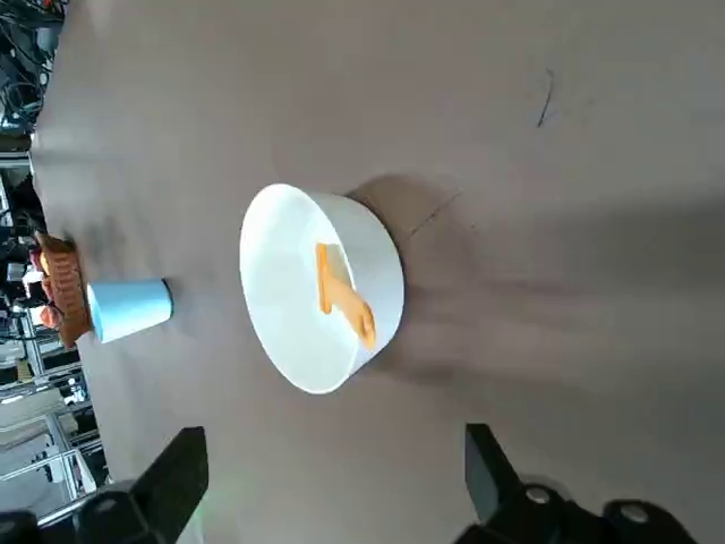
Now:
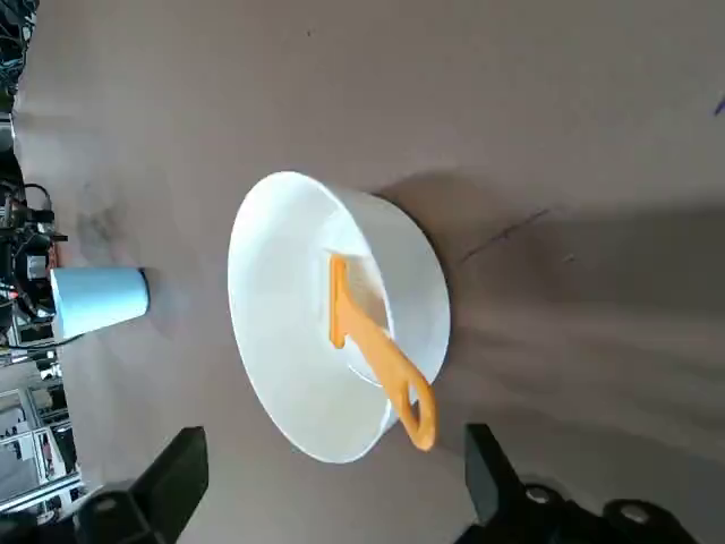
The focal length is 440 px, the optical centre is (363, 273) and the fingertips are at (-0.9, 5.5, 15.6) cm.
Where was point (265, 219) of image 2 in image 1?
[265, 222]
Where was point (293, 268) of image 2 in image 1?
[290, 259]
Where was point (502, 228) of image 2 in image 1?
[432, 210]
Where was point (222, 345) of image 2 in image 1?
[239, 335]
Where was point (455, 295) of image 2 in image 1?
[406, 266]
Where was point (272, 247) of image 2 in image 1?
[272, 244]
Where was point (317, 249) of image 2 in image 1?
[307, 243]
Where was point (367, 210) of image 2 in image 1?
[334, 206]
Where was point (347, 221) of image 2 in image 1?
[326, 218]
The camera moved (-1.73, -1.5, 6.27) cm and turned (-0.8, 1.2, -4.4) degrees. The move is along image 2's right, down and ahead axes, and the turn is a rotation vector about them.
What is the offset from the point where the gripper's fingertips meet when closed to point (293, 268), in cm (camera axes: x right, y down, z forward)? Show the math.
Match in image 1: (290, 259)
Lens distortion: small
Corrected for the turn = (290, 259) rotated by (0.8, -1.2, 4.4) degrees = (282, 247)
Disparity in y = 247 - 268 = -21 px
Pixels from centre = 247 - 273 = -26 px
Depth = (focal length * move down - pixels from centre * move ahead) / disparity = (440 * (-1.5) - (-26) * 6.27) / (-21) = (-660 - (-163.02)) / (-21) = -496.98 / (-21) = 23.7 cm
Right of the camera = (x - centre x) * depth / focal length = (293 - 363) * 23.7 / 440 = -3.8 cm
Down from the camera = (y - centre y) * depth / focal length = (268 - 273) * 23.7 / 440 = -0.3 cm
From the fingertips = (right, down, depth) - fingertips = (-3.8, -0.3, 23.7) - (-0.9, 5.5, 15.6) = (-2.9, -5.8, 8.1) cm
Is that point where the fingertips would close? no
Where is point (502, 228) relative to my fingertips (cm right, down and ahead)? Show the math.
Match in image 1: (432, 210)
Lens distortion: small
Corrected for the turn = (432, 210) rotated by (0.8, -1.2, 4.4) degrees = (428, 209)
Disparity in x = 428 - 502 = -74 px
Pixels from centre = 428 - 363 = 65 px
Depth = (focal length * move right - pixels from centre * move ahead) / disparity = (440 * (-1.73) - 65 * 6.27) / (-74) = (-761.2 - 407.55) / (-74) = -1168.75 / (-74) = 15.8 cm
Right of the camera = (x - centre x) * depth / focal length = (502 - 363) * 15.8 / 440 = 5.0 cm
Down from the camera = (y - centre y) * depth / focal length = (228 - 273) * 15.8 / 440 = -1.6 cm
From the fingertips = (right, down, depth) - fingertips = (5.0, -1.6, 15.8) - (-0.9, 5.5, 15.6) = (5.9, -7.1, 0.2) cm
Is that point where the fingertips would close? no
